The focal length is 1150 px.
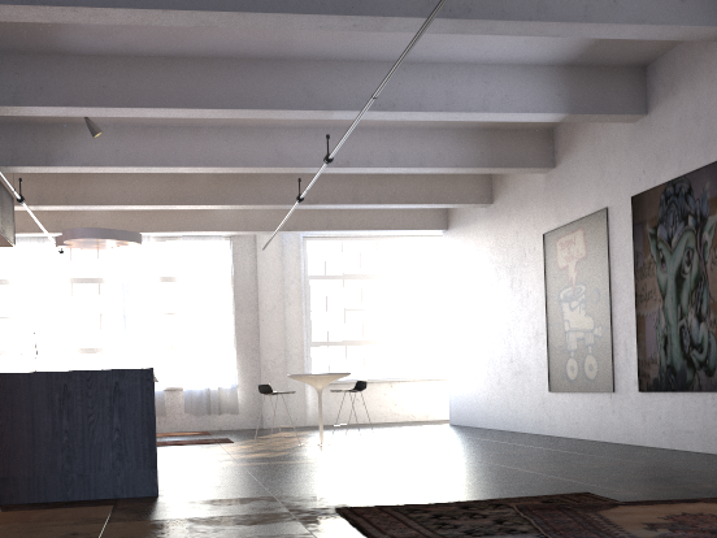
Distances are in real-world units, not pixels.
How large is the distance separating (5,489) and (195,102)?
4.41 m

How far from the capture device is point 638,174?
40.3 feet

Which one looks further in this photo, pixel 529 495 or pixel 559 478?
pixel 559 478

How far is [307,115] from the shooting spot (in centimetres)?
1165

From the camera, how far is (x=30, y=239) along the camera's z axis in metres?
22.0

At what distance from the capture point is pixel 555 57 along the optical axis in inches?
460

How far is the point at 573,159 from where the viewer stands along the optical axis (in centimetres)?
1424

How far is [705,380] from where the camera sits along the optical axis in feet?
35.1

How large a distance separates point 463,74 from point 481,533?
7.06 m

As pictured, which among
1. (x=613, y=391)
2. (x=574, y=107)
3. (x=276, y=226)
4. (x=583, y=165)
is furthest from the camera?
(x=276, y=226)

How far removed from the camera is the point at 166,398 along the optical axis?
22.1 metres

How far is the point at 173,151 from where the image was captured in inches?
556

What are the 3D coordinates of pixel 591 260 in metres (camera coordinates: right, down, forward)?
(2.77, -0.10, 13.61)

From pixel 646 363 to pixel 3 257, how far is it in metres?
14.0

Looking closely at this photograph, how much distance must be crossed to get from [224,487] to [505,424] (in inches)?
345

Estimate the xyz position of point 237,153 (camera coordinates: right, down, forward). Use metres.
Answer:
(-1.47, -1.38, 14.25)

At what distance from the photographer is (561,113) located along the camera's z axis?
39.0ft

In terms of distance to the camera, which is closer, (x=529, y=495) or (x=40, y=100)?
(x=529, y=495)

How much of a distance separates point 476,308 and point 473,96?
742 cm

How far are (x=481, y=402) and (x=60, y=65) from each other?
9.66 m

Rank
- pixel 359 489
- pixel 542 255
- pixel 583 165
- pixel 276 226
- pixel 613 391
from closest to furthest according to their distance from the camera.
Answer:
pixel 359 489
pixel 613 391
pixel 583 165
pixel 542 255
pixel 276 226

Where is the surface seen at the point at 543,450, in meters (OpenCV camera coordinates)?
(1.98, 1.93, 12.09)

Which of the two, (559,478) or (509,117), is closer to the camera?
(559,478)
